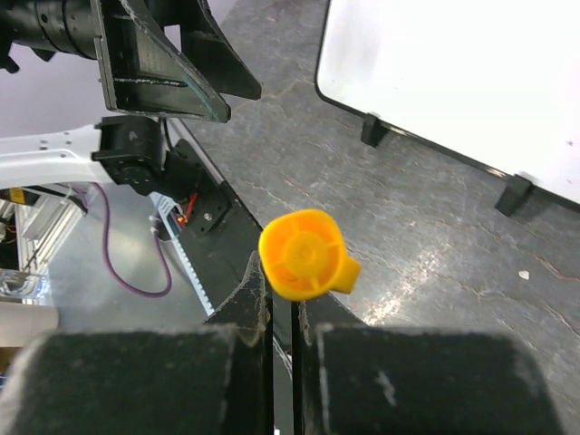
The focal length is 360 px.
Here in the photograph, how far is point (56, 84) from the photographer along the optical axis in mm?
644

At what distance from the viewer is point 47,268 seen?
0.796 metres

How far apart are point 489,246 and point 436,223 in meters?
0.048

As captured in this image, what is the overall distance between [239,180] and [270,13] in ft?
0.952

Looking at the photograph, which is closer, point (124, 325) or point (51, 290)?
point (124, 325)

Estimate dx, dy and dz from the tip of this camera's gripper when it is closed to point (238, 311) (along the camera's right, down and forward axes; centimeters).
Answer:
(-1.1, 0.7, -5.2)

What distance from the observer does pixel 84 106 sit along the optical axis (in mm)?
693

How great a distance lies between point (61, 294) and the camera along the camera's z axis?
722 millimetres

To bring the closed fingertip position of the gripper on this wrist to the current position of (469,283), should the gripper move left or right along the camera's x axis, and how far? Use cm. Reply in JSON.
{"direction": "right", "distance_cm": 15.3}

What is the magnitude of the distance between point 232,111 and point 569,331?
48.6 cm

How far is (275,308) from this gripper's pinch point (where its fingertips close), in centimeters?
26.3

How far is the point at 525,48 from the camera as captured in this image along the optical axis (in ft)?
0.820

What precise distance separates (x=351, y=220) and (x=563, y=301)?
18.9 centimetres

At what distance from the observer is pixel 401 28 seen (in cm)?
31.6

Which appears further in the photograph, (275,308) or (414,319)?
(275,308)

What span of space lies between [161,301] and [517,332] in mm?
444

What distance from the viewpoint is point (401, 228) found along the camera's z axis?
339 millimetres

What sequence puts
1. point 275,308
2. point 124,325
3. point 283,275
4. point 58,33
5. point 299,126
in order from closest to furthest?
point 283,275, point 58,33, point 275,308, point 299,126, point 124,325

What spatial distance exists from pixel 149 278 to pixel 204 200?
0.161 meters

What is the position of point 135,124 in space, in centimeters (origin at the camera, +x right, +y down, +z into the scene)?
(-19.3, -11.8, 44.4)

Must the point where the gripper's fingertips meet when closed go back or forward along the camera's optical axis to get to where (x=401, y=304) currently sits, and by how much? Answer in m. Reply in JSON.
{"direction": "forward", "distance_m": 0.171}

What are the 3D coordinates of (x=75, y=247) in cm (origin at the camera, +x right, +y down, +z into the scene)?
(-45.1, 6.3, 74.4)

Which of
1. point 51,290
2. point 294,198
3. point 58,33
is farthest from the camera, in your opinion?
point 51,290

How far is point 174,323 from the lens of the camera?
0.492 meters

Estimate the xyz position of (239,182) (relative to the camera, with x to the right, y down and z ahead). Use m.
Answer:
(-0.068, -0.049, 0.496)

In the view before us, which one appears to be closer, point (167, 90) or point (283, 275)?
point (283, 275)

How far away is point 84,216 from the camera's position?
76.0 cm
